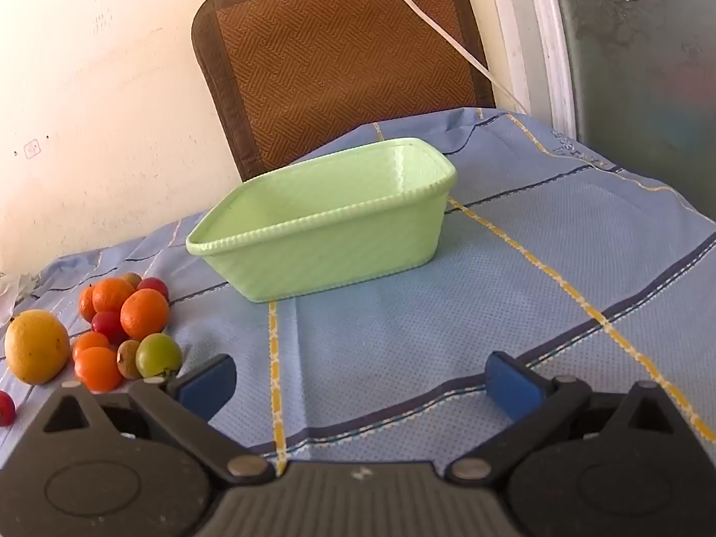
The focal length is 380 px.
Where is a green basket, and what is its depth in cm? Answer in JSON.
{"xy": [327, 251], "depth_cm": 21.7}
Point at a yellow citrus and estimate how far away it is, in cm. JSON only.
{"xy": [36, 346], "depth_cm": 20.1}
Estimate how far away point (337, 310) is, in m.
0.215
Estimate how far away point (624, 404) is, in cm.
6.6
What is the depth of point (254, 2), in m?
0.378
